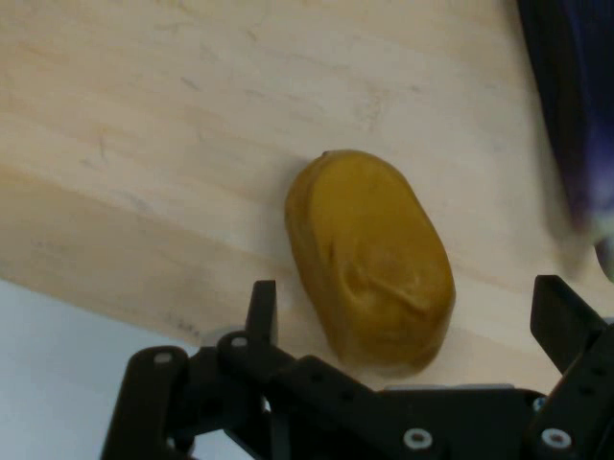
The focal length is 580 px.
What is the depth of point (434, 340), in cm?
21.4
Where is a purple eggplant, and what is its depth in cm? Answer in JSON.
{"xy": [568, 33], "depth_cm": 25.7}
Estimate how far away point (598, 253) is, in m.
0.256
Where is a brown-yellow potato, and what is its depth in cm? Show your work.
Location: (369, 253)
Edges: (322, 156), (419, 366)
Size in the image = √((419 - 322)² + (366 - 156)²) = 231 px
Real size ≈ 9.0 cm
Distance = focal length · real size / size in the image = 580 · 9.0 / 231 = 22.6 cm
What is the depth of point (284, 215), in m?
0.247
